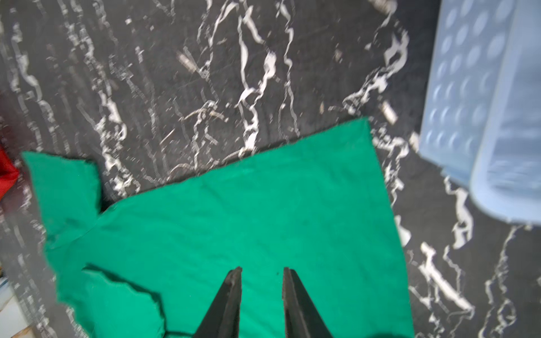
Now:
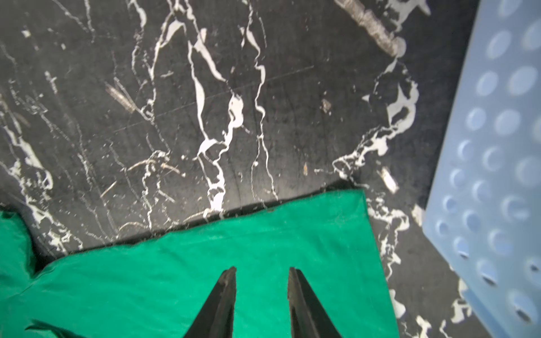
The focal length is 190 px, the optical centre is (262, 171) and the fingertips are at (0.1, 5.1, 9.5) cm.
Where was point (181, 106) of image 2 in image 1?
[229, 64]
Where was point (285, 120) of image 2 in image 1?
[306, 68]
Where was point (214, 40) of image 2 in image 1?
[257, 14]
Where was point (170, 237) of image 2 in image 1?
[211, 173]
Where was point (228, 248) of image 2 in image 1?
[258, 182]
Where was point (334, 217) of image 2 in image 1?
[344, 144]
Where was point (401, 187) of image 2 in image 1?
[399, 117]
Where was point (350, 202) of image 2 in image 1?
[357, 128]
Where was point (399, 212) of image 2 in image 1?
[399, 140]
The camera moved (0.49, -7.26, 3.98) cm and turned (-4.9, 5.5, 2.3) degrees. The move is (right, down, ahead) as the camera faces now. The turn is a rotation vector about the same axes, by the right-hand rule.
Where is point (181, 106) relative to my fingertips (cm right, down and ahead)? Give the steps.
Match in image 1: (229, 64)
Lens distortion: small, but non-square pixels can throw off triangulation
Estimated depth ≈ 14.4 cm
Right of the camera ≈ -6.2 cm
Down from the camera ≈ -4.6 cm
Offset = (right, down, depth) − fingertips = (-6.2, -4.6, 14.4) − (0.1, 5.1, 9.5) = (-6.3, -9.7, 4.9) cm
Between the fingers? no
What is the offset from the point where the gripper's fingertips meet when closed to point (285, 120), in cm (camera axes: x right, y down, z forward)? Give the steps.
Match in image 1: (306, 68)
Lens distortion: small, but non-square pixels can throw off triangulation
Estimated depth ≈ 13.2 cm
Right of the camera ≈ 1.6 cm
Down from the camera ≈ -3.3 cm
Offset = (right, down, depth) − fingertips = (1.6, -3.3, 13.2) − (0.1, 5.1, 9.5) = (1.5, -8.4, 3.7) cm
Between the fingers? no
